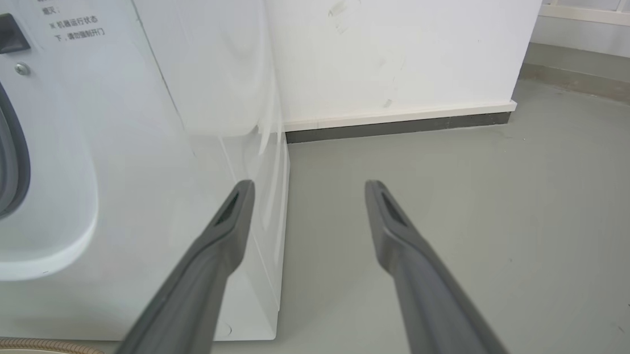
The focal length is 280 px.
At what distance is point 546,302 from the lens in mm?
458

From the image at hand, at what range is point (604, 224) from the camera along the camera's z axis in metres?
0.56

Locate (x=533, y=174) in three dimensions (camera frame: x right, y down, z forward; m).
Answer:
(0.542, -0.007, 0.700)

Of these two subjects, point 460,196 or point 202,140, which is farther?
point 460,196

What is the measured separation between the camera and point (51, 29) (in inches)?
6.32

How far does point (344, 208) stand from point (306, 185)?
0.454ft

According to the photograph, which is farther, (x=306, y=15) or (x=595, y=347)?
(x=306, y=15)

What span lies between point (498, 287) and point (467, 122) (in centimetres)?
55.3

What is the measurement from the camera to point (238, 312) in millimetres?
384

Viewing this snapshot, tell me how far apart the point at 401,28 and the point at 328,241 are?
568mm

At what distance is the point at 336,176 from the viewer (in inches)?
31.06

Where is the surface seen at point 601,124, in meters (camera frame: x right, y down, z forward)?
(0.858, -0.156, 0.825)

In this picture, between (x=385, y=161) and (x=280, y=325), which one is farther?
(x=385, y=161)

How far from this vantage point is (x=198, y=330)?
0.205ft

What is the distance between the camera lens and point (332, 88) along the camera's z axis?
0.81m

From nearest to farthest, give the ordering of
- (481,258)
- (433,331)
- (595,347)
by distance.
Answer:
(433,331) < (595,347) < (481,258)

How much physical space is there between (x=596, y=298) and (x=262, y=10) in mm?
859

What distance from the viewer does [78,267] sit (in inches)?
12.22

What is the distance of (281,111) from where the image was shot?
32.10 inches

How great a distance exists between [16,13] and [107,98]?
0.08 meters

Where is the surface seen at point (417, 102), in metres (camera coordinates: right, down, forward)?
(0.303, -0.221, 0.835)

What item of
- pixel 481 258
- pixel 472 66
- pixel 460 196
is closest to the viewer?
pixel 481 258

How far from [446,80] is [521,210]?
0.40m
